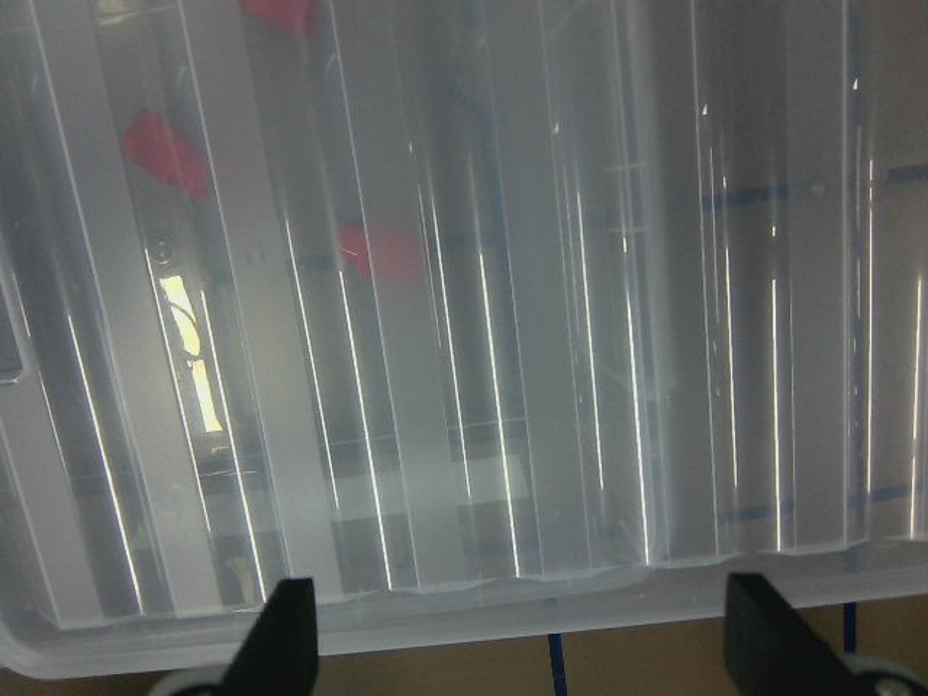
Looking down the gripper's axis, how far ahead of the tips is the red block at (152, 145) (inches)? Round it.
about 6 in

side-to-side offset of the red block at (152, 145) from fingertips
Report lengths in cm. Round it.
left by 15 cm

